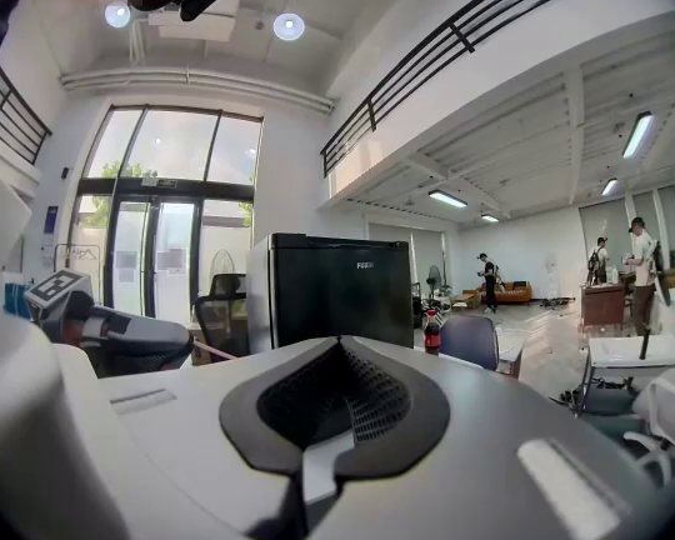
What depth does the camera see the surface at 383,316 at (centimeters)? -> 46.2
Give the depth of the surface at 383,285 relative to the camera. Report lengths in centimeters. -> 46.5
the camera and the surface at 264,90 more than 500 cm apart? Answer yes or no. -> no
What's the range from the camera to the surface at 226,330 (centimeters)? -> 108.4
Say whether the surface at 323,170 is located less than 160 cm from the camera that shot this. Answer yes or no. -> no
